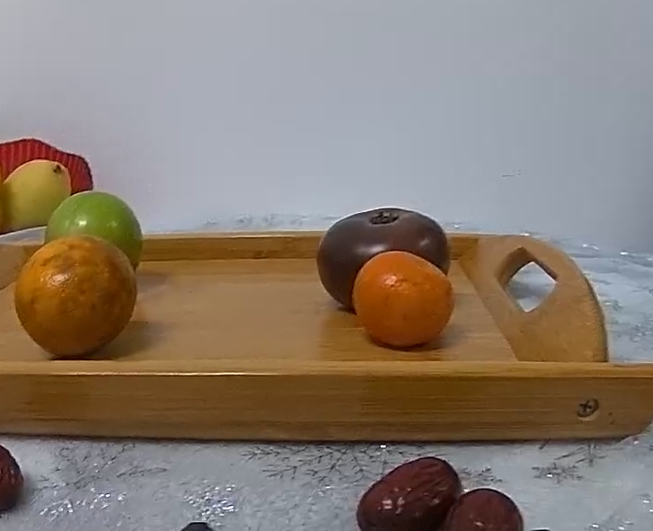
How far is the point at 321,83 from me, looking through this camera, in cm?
Around 77.9 cm.
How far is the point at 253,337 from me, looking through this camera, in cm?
Around 29.9 cm.
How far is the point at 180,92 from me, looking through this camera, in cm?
Around 78.9 cm.
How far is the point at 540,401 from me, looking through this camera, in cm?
Around 20.9 cm.
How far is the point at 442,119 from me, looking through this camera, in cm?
Around 77.8 cm.
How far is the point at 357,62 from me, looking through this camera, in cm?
Around 77.1 cm.
